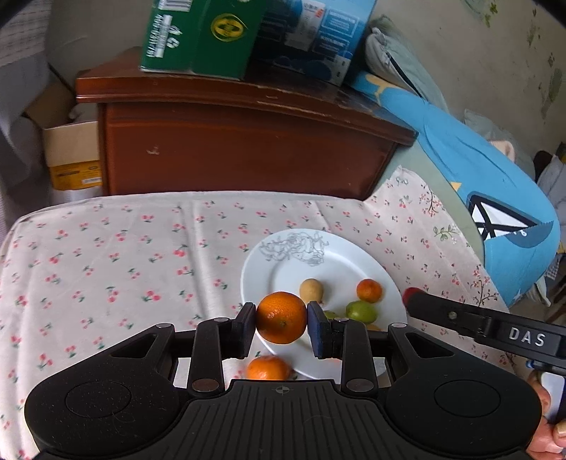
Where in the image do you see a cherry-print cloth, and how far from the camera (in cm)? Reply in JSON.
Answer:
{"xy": [124, 255], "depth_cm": 25.0}

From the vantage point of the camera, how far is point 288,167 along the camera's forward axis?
0.37 m

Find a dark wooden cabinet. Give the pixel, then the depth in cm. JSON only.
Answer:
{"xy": [244, 149], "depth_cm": 32.4}

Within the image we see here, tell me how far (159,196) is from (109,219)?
0.246 ft

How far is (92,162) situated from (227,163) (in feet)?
0.87

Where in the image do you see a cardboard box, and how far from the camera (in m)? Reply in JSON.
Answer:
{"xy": [71, 156], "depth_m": 0.321}

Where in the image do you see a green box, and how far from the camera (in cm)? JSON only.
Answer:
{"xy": [198, 35], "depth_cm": 18.9}

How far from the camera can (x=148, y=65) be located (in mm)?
196

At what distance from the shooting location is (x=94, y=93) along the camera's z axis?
7.25 inches

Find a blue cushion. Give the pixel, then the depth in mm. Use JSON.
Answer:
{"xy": [495, 198], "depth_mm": 271}

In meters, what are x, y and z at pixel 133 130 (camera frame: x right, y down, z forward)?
(-0.171, -0.130, 0.246)

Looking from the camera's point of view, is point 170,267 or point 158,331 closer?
point 158,331

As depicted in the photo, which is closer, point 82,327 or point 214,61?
point 82,327

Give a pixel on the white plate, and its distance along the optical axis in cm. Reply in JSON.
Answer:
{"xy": [340, 262], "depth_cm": 34.0}

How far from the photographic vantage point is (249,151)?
33.0cm

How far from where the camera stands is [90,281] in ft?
0.70

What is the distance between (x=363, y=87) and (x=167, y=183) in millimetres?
447

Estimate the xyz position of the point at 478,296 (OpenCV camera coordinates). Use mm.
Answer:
(280, 75, 298)

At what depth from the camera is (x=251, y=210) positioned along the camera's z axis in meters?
0.36

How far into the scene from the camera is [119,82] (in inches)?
7.39

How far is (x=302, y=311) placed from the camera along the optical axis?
0.468 feet

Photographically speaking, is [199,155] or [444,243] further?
[444,243]

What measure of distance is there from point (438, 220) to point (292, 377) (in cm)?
31.1
